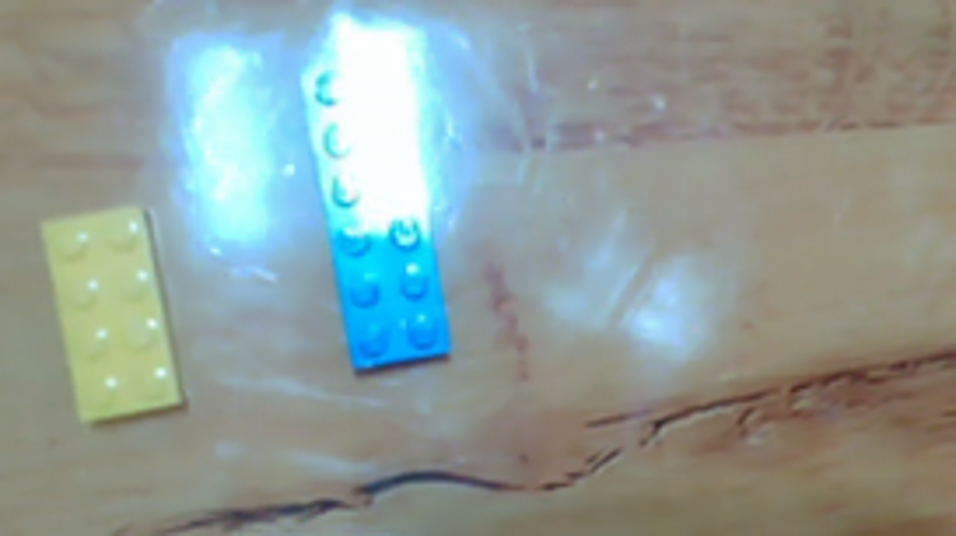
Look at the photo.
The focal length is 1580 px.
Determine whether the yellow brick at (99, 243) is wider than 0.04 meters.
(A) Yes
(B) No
(B)
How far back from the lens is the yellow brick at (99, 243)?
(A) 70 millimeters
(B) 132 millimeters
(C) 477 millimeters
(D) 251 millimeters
(D)
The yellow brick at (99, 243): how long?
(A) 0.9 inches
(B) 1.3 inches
(B)
